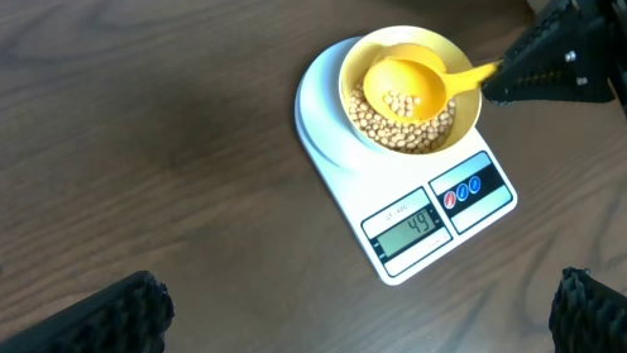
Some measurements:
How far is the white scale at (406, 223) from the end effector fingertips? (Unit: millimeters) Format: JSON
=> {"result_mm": 274}
